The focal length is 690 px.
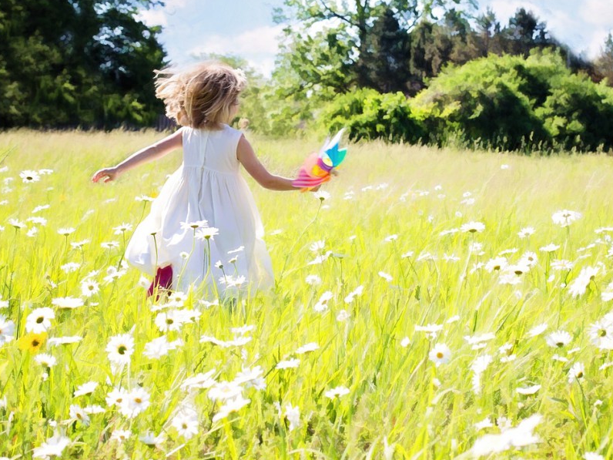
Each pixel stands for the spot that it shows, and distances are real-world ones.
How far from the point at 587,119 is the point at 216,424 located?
20629 mm

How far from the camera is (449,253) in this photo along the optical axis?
145 inches

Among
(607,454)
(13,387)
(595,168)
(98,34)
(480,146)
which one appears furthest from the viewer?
(98,34)

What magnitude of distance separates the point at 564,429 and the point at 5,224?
326 centimetres

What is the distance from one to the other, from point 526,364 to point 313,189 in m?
1.43

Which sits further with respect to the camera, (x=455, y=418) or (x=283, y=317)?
(x=283, y=317)

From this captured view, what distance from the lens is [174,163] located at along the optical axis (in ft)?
27.9

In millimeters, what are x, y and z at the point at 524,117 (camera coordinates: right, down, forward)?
(5914, -3058, 18586)

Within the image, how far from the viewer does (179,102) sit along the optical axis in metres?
3.31

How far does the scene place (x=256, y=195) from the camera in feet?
19.7

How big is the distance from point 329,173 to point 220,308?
0.98 meters

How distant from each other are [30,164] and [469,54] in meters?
25.1

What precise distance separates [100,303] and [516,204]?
375 cm

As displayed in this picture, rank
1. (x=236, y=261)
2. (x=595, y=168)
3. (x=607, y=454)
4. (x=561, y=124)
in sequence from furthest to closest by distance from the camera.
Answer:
(x=561, y=124)
(x=595, y=168)
(x=236, y=261)
(x=607, y=454)

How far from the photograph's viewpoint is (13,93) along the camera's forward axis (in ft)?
66.3

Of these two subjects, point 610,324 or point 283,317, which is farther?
point 283,317

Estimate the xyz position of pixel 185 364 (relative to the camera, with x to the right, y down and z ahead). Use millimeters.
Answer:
(-307, 342, 1767)

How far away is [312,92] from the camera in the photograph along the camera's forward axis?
31421mm

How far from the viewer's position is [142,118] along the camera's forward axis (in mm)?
23403

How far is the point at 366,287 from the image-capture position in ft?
9.17

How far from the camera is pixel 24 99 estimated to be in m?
20.9

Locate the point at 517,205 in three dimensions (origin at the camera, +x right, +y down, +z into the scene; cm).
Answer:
(165, -19, 533)

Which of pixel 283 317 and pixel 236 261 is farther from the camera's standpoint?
pixel 236 261
